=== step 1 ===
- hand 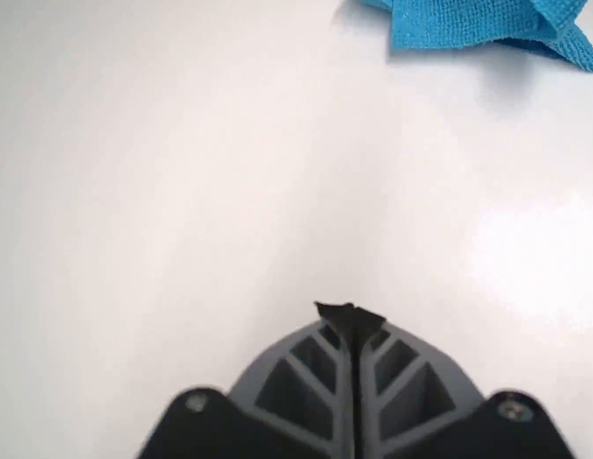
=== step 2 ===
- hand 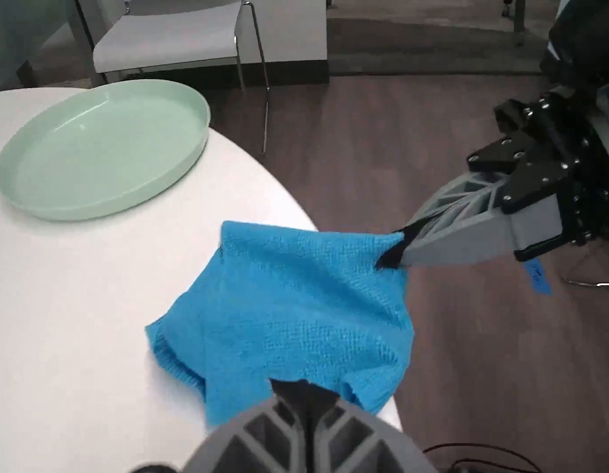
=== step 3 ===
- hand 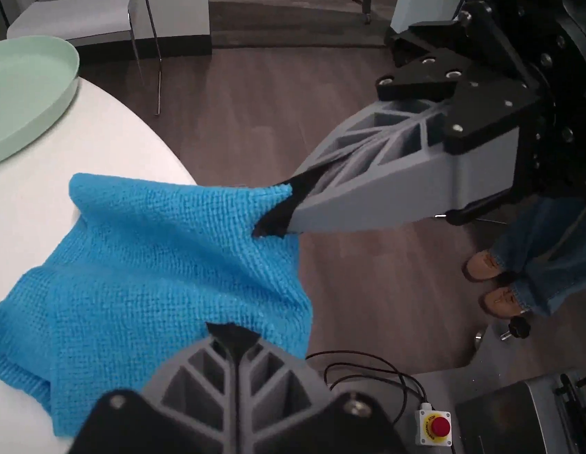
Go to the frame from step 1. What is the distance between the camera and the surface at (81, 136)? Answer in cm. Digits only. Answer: 22.7
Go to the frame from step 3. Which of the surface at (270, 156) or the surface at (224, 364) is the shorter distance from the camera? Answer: surface at (224, 364)
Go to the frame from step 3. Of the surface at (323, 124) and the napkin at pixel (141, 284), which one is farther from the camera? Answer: surface at (323, 124)
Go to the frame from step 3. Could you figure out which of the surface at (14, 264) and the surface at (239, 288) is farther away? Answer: surface at (14, 264)
